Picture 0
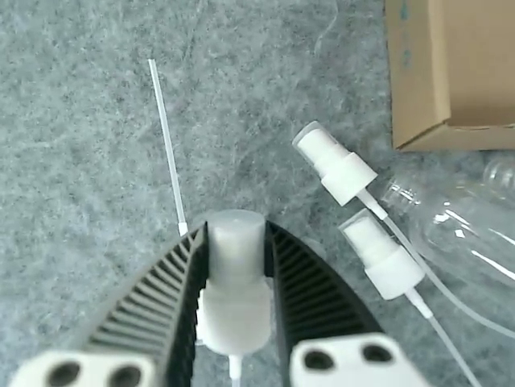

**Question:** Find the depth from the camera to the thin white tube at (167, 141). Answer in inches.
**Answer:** 7.3

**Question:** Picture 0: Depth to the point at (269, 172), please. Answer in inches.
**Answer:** 7.1

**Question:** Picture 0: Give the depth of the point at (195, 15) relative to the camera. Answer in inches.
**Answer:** 7.4

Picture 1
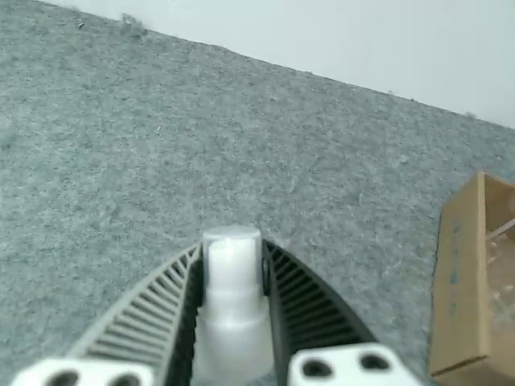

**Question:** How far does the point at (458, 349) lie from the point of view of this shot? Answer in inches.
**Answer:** 8.2

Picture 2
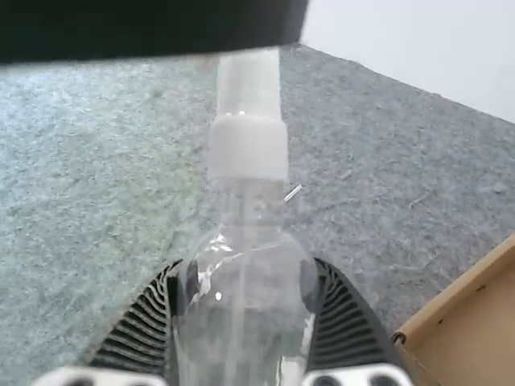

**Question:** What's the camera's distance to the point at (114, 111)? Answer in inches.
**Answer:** 13.5

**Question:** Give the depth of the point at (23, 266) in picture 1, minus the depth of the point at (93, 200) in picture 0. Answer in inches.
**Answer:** 1.6

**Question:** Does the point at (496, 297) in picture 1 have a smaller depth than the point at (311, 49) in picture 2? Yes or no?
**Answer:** Yes

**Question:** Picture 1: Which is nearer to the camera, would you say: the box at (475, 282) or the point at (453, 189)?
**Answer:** box at (475, 282)

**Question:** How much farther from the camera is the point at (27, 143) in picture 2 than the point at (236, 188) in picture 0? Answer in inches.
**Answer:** 5.4

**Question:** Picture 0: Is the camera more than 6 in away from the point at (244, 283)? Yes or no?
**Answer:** No

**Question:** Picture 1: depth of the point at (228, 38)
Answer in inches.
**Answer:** 16.3

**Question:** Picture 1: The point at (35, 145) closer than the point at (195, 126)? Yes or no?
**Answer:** Yes

